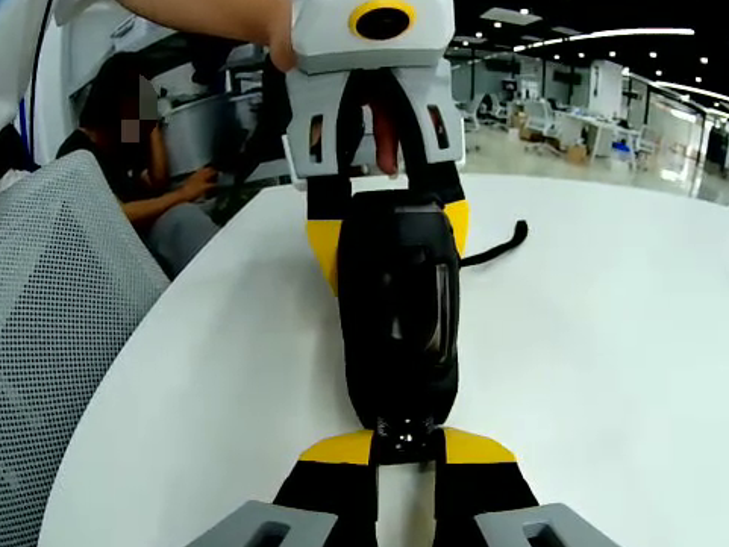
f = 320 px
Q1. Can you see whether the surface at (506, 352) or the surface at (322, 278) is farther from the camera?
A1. surface at (322, 278)

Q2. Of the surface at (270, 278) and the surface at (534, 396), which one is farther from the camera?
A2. surface at (270, 278)

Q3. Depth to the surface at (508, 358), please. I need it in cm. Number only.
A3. 15.7

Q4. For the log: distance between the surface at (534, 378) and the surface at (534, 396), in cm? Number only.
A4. 1.2

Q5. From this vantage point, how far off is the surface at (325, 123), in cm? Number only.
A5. 15.4

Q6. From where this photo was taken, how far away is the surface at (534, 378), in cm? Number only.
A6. 14.3

